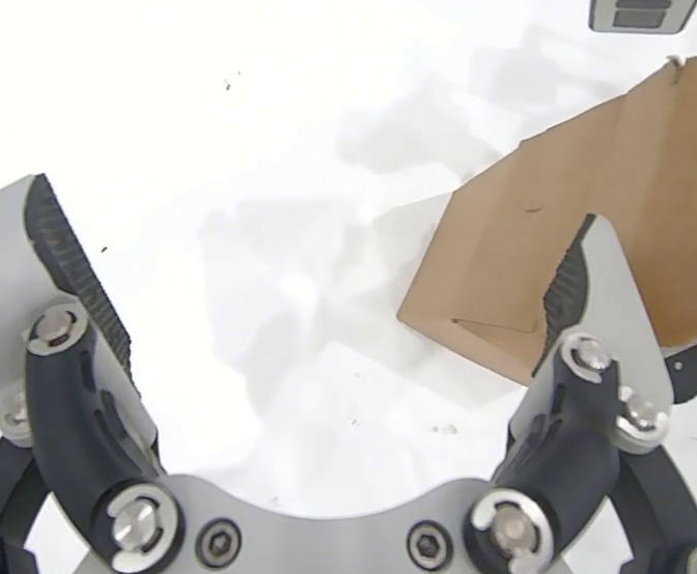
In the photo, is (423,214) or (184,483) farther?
(423,214)

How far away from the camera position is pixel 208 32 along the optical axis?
263mm

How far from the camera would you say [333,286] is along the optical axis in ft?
0.877

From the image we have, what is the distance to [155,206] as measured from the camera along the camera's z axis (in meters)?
0.254

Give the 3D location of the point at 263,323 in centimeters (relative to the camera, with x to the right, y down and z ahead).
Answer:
(-4.3, 1.9, 26.1)

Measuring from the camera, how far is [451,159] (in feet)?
0.923

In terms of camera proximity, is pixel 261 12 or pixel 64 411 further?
pixel 261 12

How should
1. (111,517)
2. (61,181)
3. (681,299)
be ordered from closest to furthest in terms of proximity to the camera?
(111,517)
(681,299)
(61,181)

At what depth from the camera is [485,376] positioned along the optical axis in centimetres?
27.8

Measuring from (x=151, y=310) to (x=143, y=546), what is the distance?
0.673 feet

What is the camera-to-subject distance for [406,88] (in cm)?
27.9

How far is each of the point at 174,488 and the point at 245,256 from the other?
0.199m

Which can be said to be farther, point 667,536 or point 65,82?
point 65,82

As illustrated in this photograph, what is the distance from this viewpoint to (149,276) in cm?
25.3

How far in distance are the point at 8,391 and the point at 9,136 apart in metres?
0.229

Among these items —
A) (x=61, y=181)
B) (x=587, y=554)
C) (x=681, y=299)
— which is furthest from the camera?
(x=587, y=554)

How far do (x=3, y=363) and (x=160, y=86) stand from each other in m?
0.224

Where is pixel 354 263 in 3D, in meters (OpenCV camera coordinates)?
(0.003, -0.013, 0.270)

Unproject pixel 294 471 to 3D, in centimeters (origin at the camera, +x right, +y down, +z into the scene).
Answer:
(-2.7, 9.0, 26.0)

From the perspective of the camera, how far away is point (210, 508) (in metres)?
0.068

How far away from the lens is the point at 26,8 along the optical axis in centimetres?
24.7

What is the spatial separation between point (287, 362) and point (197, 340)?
47mm

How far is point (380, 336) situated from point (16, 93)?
0.238 metres
